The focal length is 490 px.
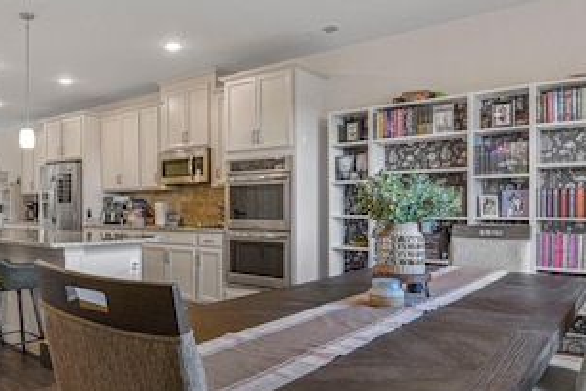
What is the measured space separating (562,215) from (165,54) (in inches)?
140

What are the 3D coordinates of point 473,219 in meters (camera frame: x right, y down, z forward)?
(1.29, 0.19, 3.96)

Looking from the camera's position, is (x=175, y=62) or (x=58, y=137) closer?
(x=175, y=62)

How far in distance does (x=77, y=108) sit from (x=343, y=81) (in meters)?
4.29

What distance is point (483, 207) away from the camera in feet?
13.1

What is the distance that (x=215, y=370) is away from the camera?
3.51 ft

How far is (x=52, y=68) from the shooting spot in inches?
194

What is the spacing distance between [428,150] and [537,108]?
812 mm

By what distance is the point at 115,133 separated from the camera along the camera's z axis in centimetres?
611

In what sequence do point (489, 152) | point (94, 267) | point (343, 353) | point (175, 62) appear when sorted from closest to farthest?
point (343, 353) < point (94, 267) < point (489, 152) < point (175, 62)

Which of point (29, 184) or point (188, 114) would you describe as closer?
point (188, 114)

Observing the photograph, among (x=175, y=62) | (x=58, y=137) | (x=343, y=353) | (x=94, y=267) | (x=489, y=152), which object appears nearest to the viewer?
(x=343, y=353)

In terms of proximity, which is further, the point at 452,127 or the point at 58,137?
the point at 58,137

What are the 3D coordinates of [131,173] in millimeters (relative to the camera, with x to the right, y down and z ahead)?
(-2080, -280, 5918)

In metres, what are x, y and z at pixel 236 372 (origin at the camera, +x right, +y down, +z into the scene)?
(-0.13, 0.39, 1.06)

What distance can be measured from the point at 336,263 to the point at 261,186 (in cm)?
98

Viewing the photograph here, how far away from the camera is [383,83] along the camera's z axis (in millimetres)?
4636

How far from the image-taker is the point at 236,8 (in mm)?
3708

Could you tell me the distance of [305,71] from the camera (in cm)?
463

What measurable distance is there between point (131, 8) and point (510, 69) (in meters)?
2.93

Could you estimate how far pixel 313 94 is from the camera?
472cm

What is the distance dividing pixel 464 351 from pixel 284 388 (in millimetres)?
531

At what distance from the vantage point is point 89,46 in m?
4.34
